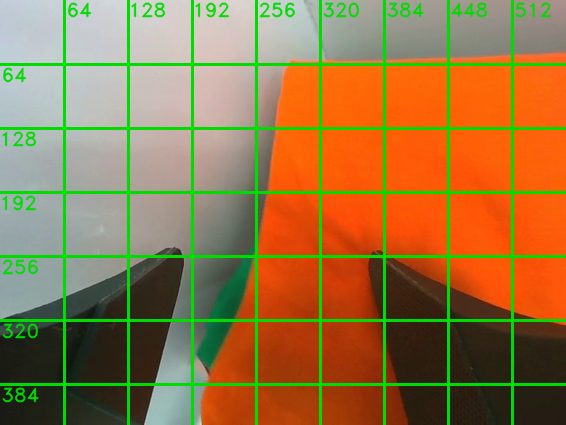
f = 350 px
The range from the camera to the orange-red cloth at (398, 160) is 14.8 centimeters.
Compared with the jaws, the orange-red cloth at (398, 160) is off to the right.
